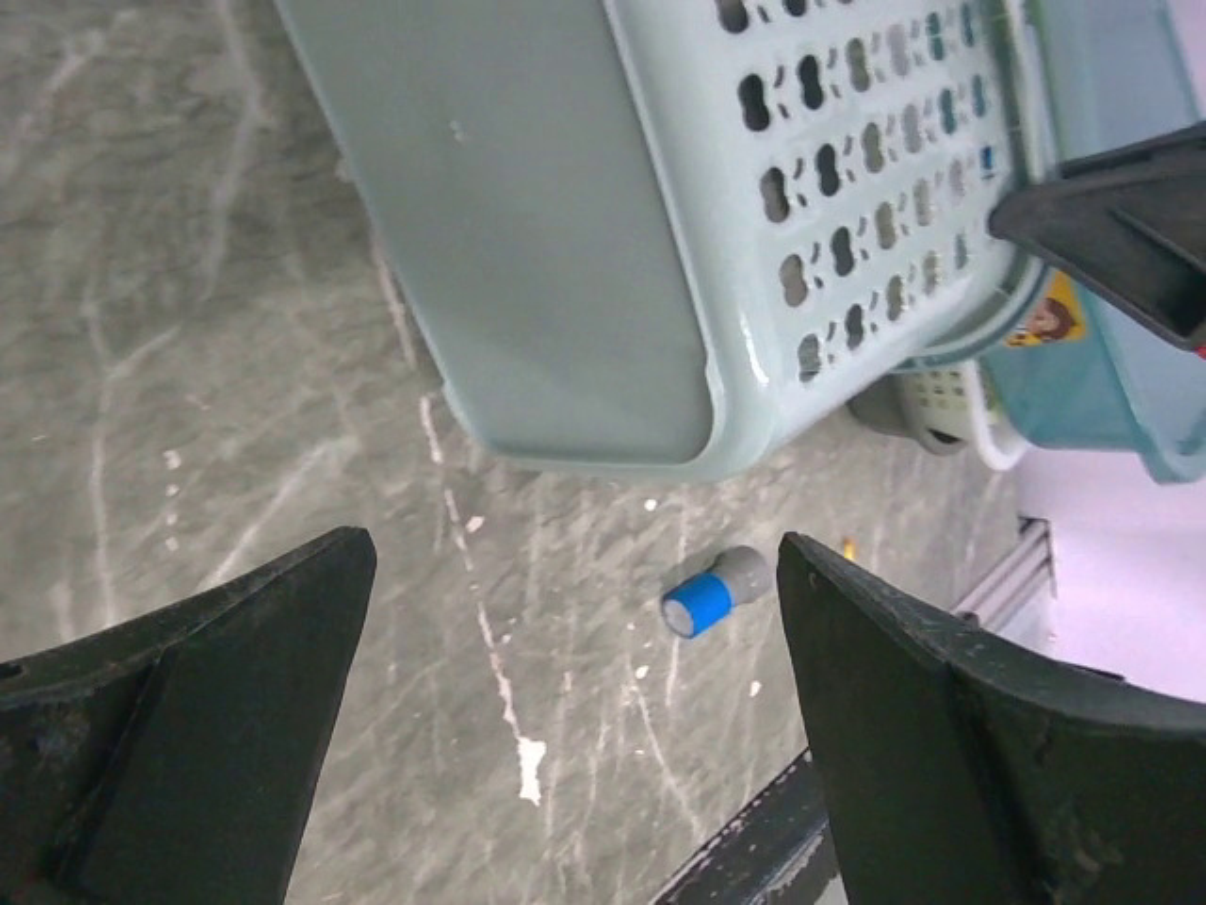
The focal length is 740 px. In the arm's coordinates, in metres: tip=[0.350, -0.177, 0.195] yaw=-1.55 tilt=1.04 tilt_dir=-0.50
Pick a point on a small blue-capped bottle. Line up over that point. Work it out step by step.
Small blue-capped bottle: pixel (739, 575)
Going straight down, the gripper lands at: (306, 495)
Offset right in the picture ≈ 0.238 m
Offset up in the picture ≈ -0.057 m
Picture right, in the arm's axes = (cos(yaw), sin(yaw)) = (cos(-1.55), sin(-1.55)) = (0.021, -1.000)
Picture up, in the arm's axes = (-sin(yaw), cos(yaw)) = (1.000, 0.021)
Move = offset right × picture right + offset up × picture up = 0.238 × (0.021, -1.000) + (-0.057) × (1.000, 0.021) = (-0.052, -0.239) m
New position = tip + move = (0.350, -0.177) + (-0.052, -0.239) = (0.298, -0.416) m
Distance to move = √((-0.052)² + (-0.239)²) = 0.245 m
Lined up already (within 0.02 m)? 0.245 ≥ 0.02, so no
